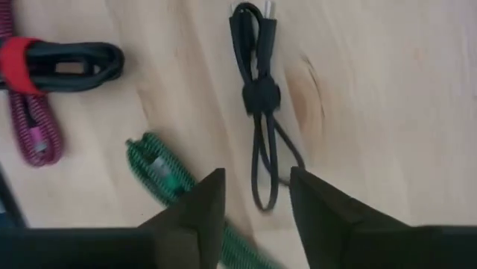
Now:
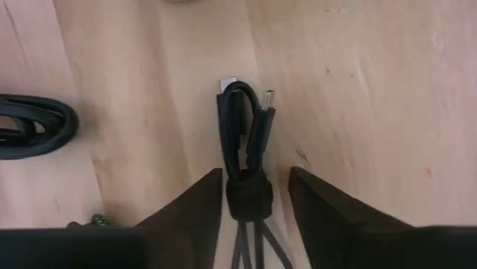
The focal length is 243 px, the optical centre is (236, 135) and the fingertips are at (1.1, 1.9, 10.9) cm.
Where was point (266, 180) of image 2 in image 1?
[274, 83]
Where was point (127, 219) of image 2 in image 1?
[170, 139]
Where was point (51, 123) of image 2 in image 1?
[102, 58]
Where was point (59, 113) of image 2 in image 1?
[108, 51]
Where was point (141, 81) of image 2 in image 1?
[168, 20]
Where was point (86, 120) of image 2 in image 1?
[129, 60]
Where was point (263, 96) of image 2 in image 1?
[264, 6]
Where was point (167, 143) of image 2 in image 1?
[194, 70]
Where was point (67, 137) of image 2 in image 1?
[116, 69]
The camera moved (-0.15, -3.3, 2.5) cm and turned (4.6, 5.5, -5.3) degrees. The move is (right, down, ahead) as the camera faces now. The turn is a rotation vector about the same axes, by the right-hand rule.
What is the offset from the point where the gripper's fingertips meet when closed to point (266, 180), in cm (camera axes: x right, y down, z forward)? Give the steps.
Same point in image 1: (274, 83)
Lens distortion: small
Corrected for the turn = (274, 83) rotated by (-4.6, -5.5, 5.3) degrees = (254, 106)
Shift in y = 106 − 180 = -74 px
Pixels from centre = 106 − 135 = -29 px
Depth = (focal length × move down − pixels from centre × move ahead) ÷ shift = (243 × (-3.3) − (-29) × 2.5) ÷ (-74) = (-801.9 − (-72.5)) ÷ (-74) = -729.4 ÷ (-74) = 9.9 cm
Right of the camera = (x − centre x) × depth ÷ focal length = (266 − 236) × 9.9 ÷ 243 = 1.2 cm
Down from the camera = (y − centre y) × depth ÷ focal length = (180 − 135) × 9.9 ÷ 243 = 1.8 cm
Offset = (right, down, depth) − fingertips = (1.2, 1.8, 9.9) − (1.1, 1.9, 10.9) = (0.1, -0.1, -1.0) cm
Between the fingers? yes
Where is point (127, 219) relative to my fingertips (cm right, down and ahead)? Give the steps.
Same point in image 1: (170, 139)
Lens distortion: small
Corrected for the turn = (170, 139) rotated by (-4.6, -5.5, 5.3) degrees = (143, 152)
Shift in y = 152 − 219 = -67 px
Pixels from centre = 152 − 135 = 17 px
Depth = (focal length × move down − pixels from centre × move ahead) ÷ shift = (243 × (-3.3) − 17 × 2.5) ÷ (-67) = (-801.9 − 42.5) ÷ (-67) = -844.4 ÷ (-67) = 12.6 cm
Right of the camera = (x − centre x) × depth ÷ focal length = (127 − 236) × 12.6 ÷ 243 = -5.7 cm
Down from the camera = (y − centre y) × depth ÷ focal length = (219 − 135) × 12.6 ÷ 243 = 4.4 cm
Offset = (right, down, depth) − fingertips = (-5.7, 4.4, 12.6) − (1.1, 1.9, 10.9) = (-6.8, 2.5, 1.7) cm
Between the fingers? no
